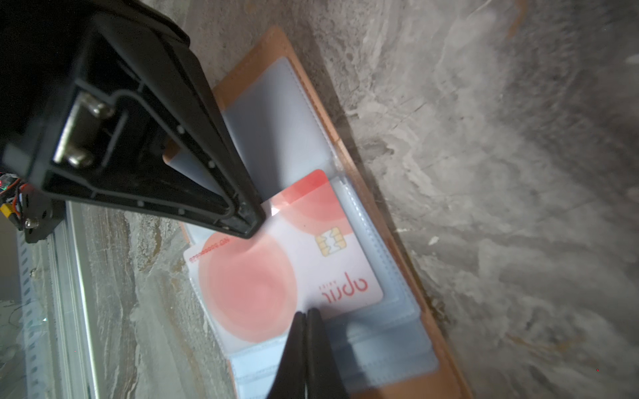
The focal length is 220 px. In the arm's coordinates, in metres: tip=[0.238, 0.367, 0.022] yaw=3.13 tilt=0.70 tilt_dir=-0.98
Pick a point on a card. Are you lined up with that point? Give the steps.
Card: pixel (300, 266)
Going straight down, the gripper lands at: (312, 313)
Offset right in the picture ≈ 0.001 m
Offset up in the picture ≈ 0.022 m
Picture right, in the arm's axes = (cos(yaw), sin(yaw)) = (cos(3.13), sin(3.13)) = (-1.000, 0.012)
Picture up, in the arm's axes = (-sin(yaw), cos(yaw)) = (-0.012, -1.000)
Move = offset right * picture right + offset up * picture up = 0.001 * (-1.000, 0.012) + 0.022 * (-0.012, -1.000) = (-0.001, -0.022) m
Goal = tip + move = (0.238, 0.367) + (-0.001, -0.022) = (0.237, 0.345) m
Length of the move = sqrt((-0.001)^2 + (-0.022)^2) = 0.022 m
Lined up (within 0.02 m)? 0.022 >= 0.02, so no
